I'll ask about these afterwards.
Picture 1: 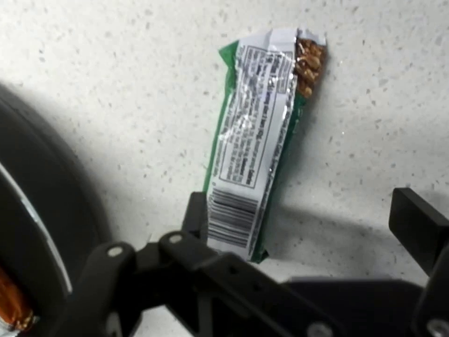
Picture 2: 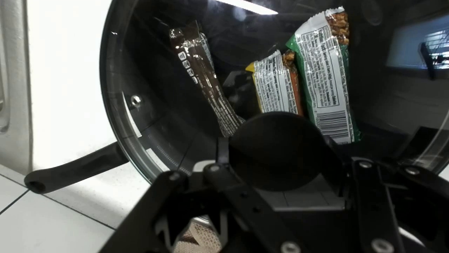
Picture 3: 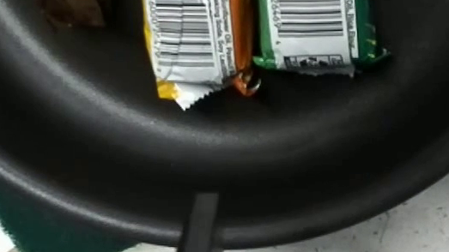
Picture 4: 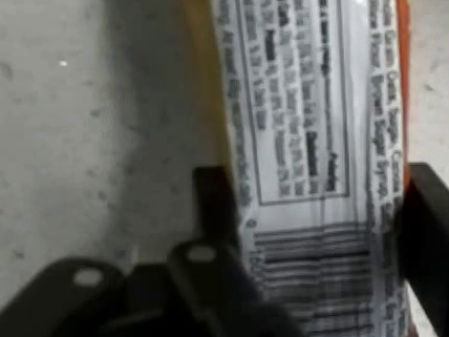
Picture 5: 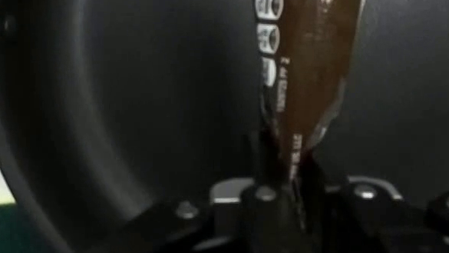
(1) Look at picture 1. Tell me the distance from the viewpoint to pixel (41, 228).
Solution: 170 mm
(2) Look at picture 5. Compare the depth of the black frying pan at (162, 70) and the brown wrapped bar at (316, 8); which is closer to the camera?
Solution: The brown wrapped bar
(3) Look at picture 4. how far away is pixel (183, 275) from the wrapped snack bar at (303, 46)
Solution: 51 mm
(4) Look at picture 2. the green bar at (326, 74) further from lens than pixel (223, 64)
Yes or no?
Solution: No
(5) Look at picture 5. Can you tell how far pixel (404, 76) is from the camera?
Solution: 273 mm
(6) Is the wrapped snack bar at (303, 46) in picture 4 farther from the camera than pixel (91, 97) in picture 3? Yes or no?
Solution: No
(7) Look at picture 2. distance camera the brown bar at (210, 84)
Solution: 249 mm
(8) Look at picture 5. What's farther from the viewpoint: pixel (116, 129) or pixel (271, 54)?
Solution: Pixel (116, 129)
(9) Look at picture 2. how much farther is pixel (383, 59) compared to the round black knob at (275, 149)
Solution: 76 mm
